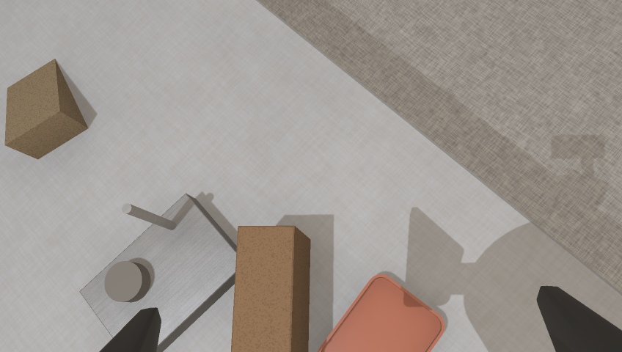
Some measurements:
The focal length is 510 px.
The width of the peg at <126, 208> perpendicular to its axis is 6 mm.
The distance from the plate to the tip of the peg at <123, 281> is 12 mm.
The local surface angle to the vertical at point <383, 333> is 90°.
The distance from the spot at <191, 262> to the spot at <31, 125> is 149 mm.
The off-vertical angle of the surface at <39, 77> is 64°.
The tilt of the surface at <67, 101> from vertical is 0°.
